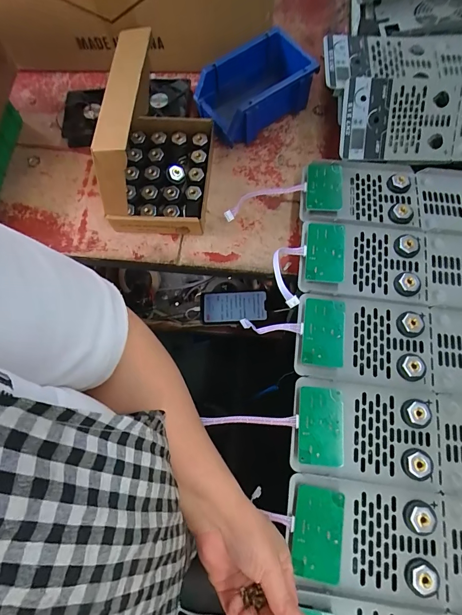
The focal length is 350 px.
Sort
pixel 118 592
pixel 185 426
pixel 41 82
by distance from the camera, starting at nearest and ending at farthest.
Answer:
pixel 118 592, pixel 185 426, pixel 41 82

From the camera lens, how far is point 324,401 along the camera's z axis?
1.249ft

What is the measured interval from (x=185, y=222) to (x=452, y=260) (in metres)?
0.344

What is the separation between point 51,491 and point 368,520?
32.7cm

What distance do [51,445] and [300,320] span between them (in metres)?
0.304

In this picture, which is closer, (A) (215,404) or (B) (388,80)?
(B) (388,80)

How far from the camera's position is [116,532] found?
177 millimetres

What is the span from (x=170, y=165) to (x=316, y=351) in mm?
331

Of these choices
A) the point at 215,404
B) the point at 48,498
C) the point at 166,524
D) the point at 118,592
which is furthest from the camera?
the point at 215,404

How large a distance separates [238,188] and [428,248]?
0.274 metres

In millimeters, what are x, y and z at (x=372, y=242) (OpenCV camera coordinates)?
(180, -83, 442)

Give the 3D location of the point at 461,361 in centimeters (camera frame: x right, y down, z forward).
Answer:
(26.4, 6.2, 39.8)

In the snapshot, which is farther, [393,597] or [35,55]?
[35,55]

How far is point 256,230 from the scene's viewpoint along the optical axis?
502 mm

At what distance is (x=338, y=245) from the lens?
1.405ft

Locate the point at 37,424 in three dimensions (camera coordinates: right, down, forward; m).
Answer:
(-0.083, 0.050, 0.150)

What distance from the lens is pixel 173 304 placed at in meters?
0.917

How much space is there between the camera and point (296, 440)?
0.372m

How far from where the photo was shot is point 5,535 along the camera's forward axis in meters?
0.134

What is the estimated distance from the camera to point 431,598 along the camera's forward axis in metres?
0.328

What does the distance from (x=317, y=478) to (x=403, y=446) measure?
0.099 metres

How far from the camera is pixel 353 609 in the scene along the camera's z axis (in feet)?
1.083

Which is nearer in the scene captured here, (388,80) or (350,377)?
(350,377)
